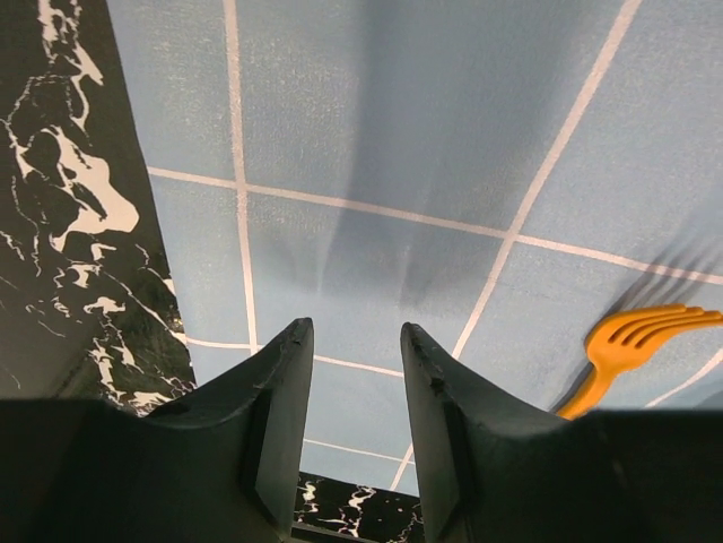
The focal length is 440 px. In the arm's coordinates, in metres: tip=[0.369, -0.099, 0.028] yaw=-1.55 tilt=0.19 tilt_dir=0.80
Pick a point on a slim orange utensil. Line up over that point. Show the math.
Slim orange utensil: pixel (626, 338)
Where the gripper would land: (364, 299)
Offset right in the picture: about 0.091 m
Offset up in the picture: about -0.001 m
Picture right, in the arm's axes = (cos(yaw), sin(yaw)) = (cos(-1.55), sin(-1.55)) = (0.021, -1.000)
Picture up, in the arm's axes = (-sin(yaw), cos(yaw)) = (1.000, 0.021)
Move = offset right * picture right + offset up * picture up = 0.091 * (0.021, -1.000) + (-0.001) * (1.000, 0.021) = (0.001, -0.091) m
New position = tip + move = (0.369, -0.099) + (0.001, -0.091) = (0.370, -0.190) m
Length of the move = sqrt(0.001^2 + (-0.091)^2) = 0.091 m
Lined up before the move (within 0.02 m)? 0.091 >= 0.02, so no
